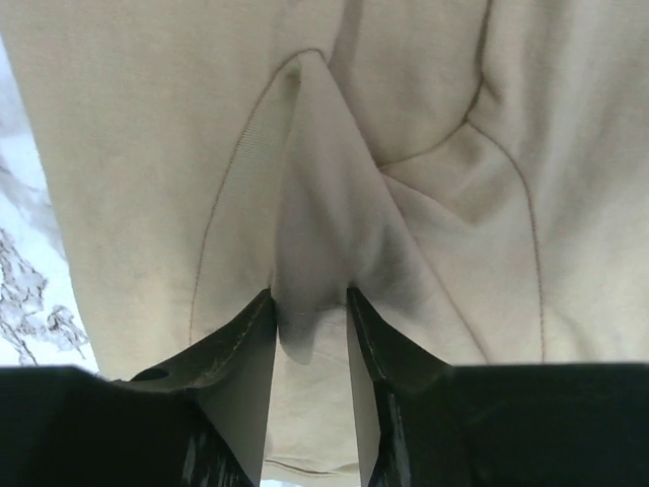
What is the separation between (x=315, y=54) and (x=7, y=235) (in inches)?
5.52

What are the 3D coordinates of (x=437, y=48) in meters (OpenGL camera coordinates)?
(0.028, 0.051, -0.102)

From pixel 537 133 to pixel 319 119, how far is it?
6.1cm

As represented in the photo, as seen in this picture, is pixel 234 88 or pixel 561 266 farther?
pixel 561 266

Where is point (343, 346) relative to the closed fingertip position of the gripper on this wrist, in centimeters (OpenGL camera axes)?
(1.3, -2.1, -1.2)

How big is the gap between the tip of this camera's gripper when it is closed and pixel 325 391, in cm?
5.7

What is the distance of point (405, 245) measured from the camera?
0.424ft

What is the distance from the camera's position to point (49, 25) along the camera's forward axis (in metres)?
0.107

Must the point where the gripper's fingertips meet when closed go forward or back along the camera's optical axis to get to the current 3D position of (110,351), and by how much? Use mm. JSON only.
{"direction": "forward", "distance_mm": 36}

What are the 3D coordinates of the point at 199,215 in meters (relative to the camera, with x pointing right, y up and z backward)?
(-0.043, 0.010, -0.134)

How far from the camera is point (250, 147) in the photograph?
118 mm

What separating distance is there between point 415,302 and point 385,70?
0.257 feet

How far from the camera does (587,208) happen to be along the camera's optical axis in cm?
12.6

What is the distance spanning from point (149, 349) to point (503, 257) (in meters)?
0.152

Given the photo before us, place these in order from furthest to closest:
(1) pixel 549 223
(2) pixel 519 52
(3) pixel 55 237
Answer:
(3) pixel 55 237 → (1) pixel 549 223 → (2) pixel 519 52

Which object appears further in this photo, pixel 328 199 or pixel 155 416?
pixel 328 199

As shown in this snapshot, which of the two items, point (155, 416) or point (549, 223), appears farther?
point (549, 223)

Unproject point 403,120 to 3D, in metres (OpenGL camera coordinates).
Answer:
(0.022, 0.036, -0.114)

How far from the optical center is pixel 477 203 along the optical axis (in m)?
0.125

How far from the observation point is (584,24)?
3.66 inches

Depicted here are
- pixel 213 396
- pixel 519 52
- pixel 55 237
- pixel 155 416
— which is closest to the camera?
pixel 155 416

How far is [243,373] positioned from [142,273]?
0.082 metres

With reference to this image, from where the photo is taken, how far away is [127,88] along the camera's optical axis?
0.112m

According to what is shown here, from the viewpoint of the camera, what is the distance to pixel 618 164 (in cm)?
11.5

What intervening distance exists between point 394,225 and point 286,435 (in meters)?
0.141

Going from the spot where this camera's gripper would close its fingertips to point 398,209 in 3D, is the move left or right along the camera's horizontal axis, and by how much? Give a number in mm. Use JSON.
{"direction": "right", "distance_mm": 28}

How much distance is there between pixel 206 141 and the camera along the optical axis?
0.389 ft
